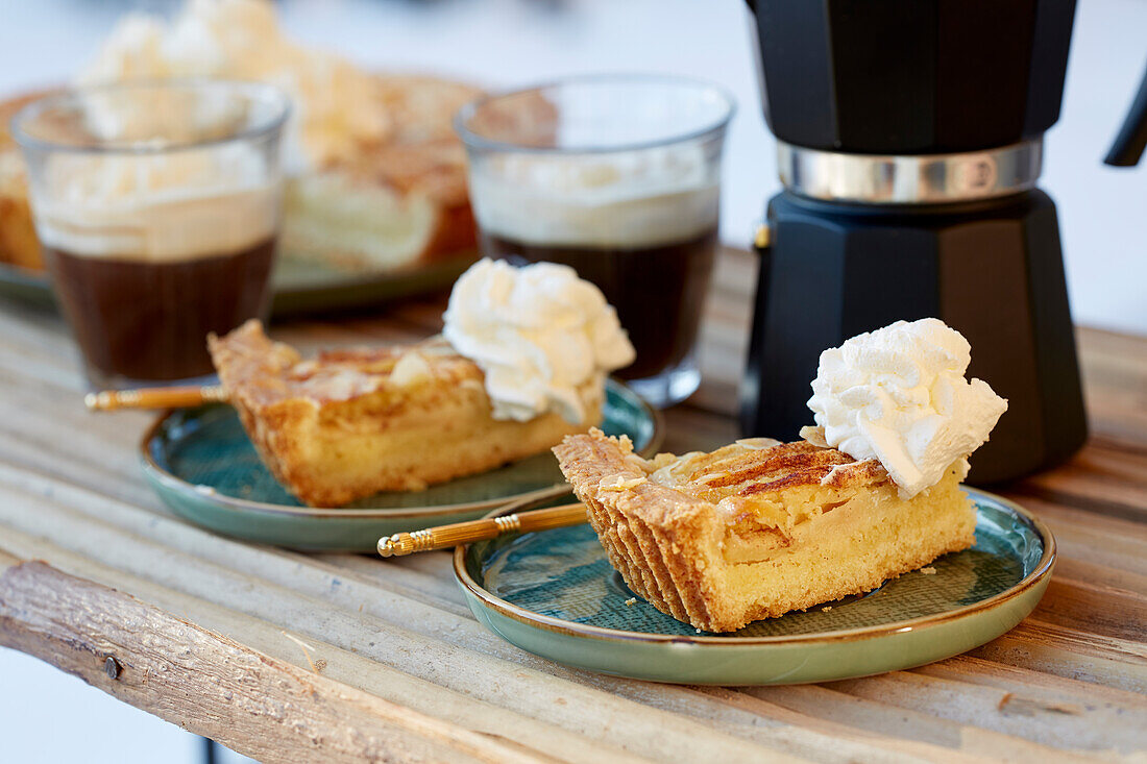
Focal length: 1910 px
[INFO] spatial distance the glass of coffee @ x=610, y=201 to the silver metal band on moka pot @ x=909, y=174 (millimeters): 121
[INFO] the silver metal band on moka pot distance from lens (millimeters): 553
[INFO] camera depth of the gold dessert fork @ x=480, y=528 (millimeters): 512
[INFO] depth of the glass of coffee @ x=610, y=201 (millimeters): 639
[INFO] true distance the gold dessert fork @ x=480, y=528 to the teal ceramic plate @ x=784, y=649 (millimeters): 96
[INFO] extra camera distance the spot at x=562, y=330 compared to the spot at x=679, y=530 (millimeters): 118
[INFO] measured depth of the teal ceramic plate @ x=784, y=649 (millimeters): 459
